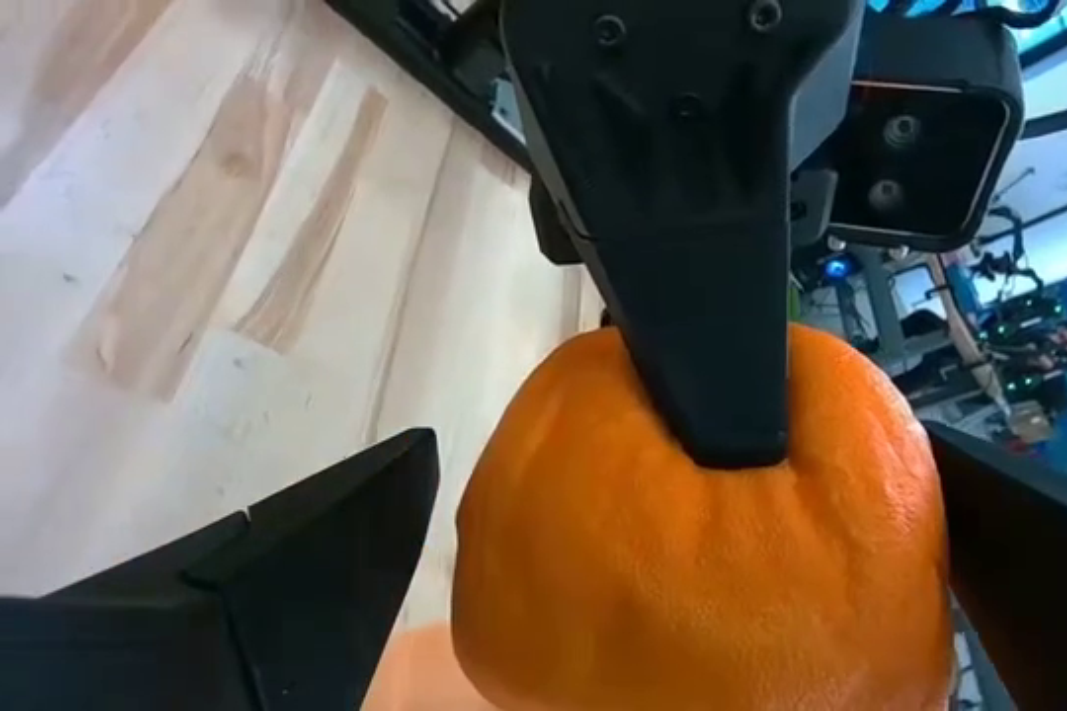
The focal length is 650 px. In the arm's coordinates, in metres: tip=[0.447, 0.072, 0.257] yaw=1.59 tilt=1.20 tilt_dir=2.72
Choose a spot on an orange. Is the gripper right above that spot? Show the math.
Orange: pixel (676, 585)
Spot straight below the gripper: (689, 458)
Error right in the picture ≈ -0.025 m
Error up in the picture ≈ -0.030 m
Picture right, in the arm's axes = (cos(yaw), sin(yaw)) = (cos(1.59), sin(1.59)) = (-0.019, 1.000)
Picture up, in the arm's axes = (-sin(yaw), cos(yaw)) = (-1.000, -0.019)
Move = error right * picture right + error up * picture up = -0.025 * (-0.019, 1.000) + (-0.030) * (-1.000, -0.019) = (0.030, -0.024) m
Goal = tip + move = (0.447, 0.072) + (0.030, -0.024) = (0.477, 0.048) m
Distance to move = sqrt(0.030^2 + (-0.024)^2) = 0.038 m
Lined up (within 0.02 m)? 0.038 >= 0.02, so no
